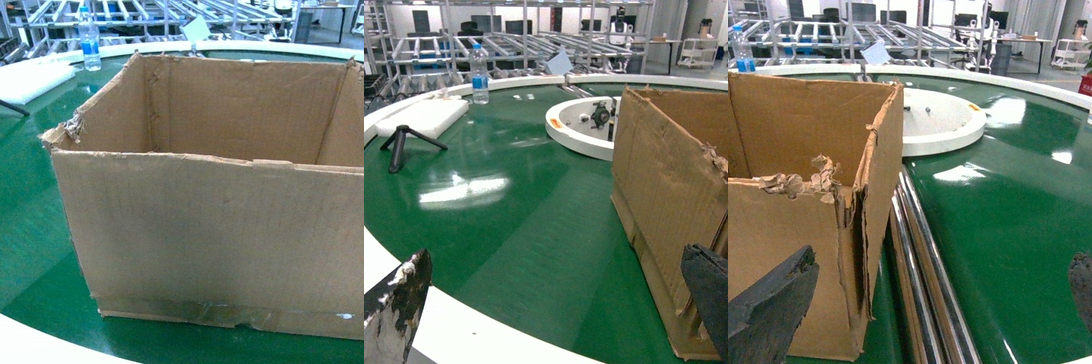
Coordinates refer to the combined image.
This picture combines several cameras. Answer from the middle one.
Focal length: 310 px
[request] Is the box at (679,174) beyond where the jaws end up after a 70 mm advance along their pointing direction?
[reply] yes
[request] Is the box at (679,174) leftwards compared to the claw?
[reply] no
